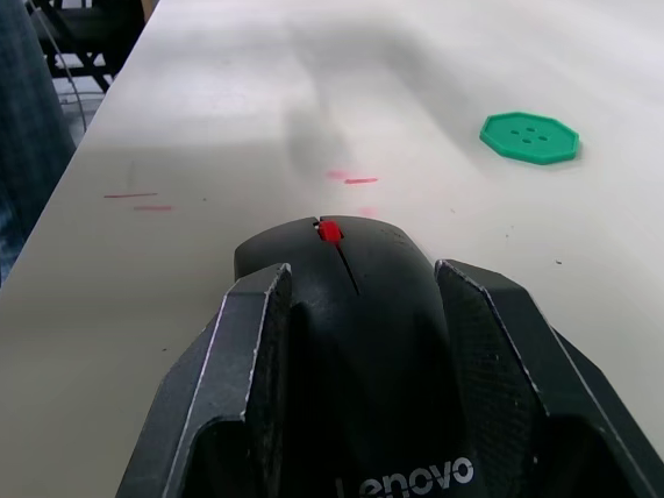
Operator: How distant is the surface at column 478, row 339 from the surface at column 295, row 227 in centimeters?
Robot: 7.3
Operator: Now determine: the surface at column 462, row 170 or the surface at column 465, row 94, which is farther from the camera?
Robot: surface at column 465, row 94
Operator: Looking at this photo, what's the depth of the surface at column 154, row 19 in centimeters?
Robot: 39.6
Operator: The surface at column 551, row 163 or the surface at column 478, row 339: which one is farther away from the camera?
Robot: surface at column 551, row 163
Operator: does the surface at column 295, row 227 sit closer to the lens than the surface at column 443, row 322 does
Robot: no
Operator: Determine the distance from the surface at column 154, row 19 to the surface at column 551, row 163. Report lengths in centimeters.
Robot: 35.5
